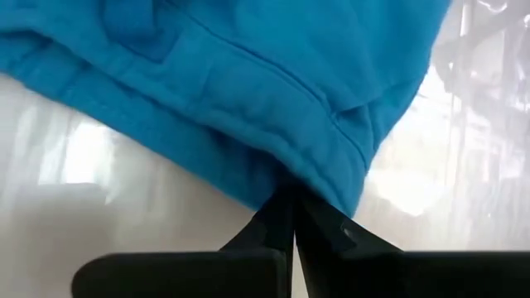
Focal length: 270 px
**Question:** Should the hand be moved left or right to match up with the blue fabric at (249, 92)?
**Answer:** left

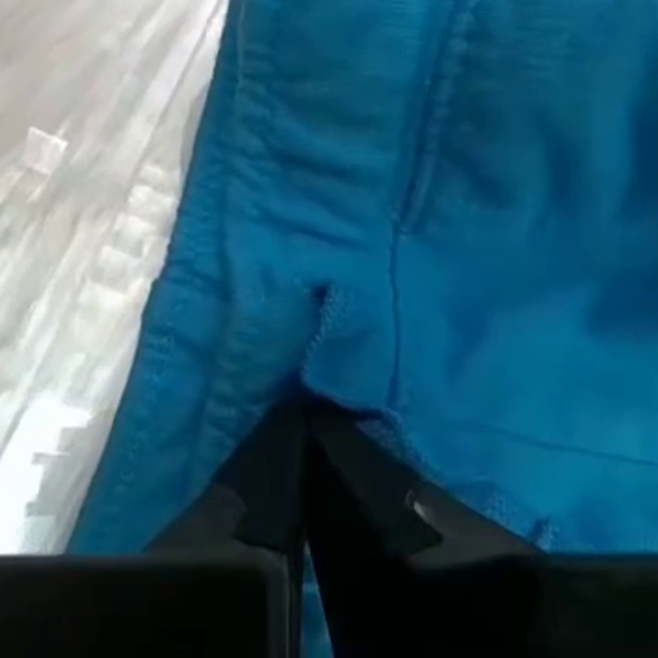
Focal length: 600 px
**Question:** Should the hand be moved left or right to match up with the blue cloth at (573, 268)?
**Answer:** right

